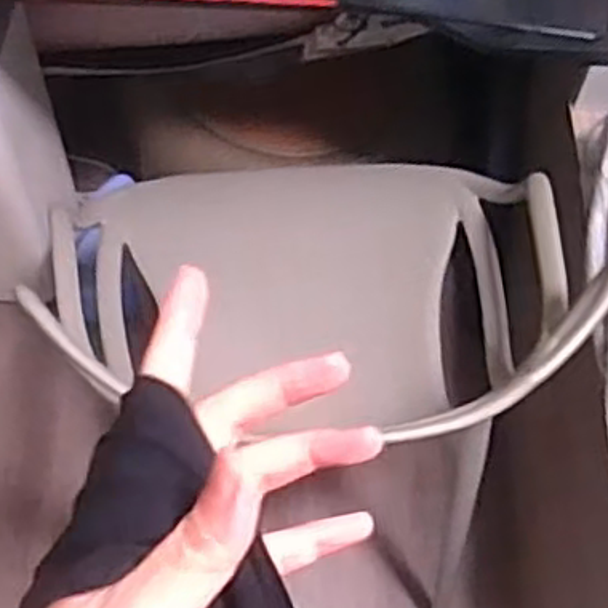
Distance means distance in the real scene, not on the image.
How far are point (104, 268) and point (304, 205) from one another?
0.271m

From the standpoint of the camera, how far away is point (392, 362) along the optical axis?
1.178 m

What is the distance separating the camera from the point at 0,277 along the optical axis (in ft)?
5.355

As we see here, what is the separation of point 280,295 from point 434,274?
19.1cm

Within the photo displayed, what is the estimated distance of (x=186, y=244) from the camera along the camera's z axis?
4.078 ft

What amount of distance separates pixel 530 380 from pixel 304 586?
0.788m

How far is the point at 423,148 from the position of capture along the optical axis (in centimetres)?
169.3

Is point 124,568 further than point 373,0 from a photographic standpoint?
No

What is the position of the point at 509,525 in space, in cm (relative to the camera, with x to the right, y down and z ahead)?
(31.6, 34.1, 152.7)

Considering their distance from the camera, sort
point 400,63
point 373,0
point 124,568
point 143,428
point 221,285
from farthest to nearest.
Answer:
1. point 400,63
2. point 221,285
3. point 373,0
4. point 143,428
5. point 124,568

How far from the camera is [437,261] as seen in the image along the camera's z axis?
4.024 ft

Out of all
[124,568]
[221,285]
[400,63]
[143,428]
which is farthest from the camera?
[400,63]

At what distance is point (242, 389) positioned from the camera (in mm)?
335

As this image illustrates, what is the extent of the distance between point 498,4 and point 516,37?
0.044 m

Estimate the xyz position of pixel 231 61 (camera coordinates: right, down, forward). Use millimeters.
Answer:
(-120, -400, 1638)

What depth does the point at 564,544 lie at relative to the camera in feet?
4.232

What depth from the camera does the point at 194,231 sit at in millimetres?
1256

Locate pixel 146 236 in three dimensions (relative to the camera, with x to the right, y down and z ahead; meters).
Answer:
(-0.197, -0.085, 1.239)

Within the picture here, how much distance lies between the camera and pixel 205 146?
1609 mm

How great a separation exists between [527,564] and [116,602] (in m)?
1.337

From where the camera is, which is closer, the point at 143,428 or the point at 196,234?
the point at 143,428

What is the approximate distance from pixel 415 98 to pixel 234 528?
150.2cm
